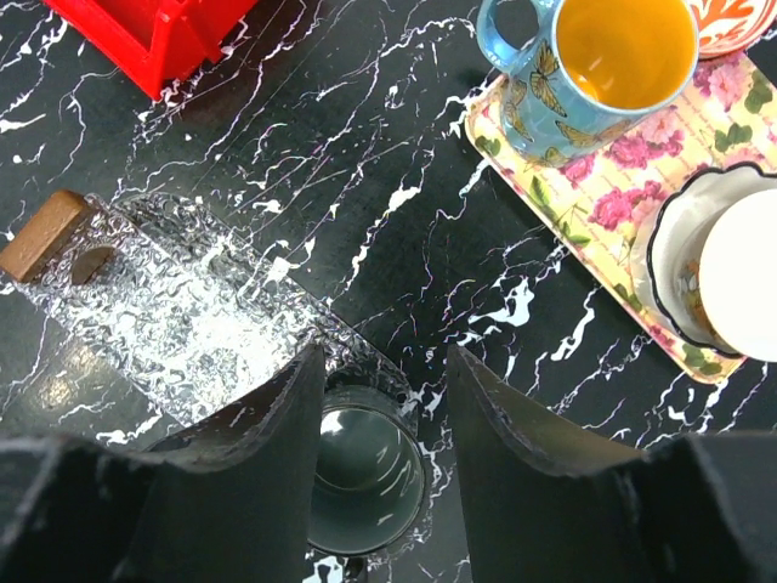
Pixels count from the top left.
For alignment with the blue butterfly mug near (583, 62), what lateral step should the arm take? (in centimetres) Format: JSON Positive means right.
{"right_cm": 13.5}
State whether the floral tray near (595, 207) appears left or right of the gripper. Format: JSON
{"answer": "right"}
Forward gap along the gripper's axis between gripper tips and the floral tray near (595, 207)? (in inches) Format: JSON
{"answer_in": 8.6}
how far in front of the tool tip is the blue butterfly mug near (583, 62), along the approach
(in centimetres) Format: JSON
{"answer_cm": 25.4}
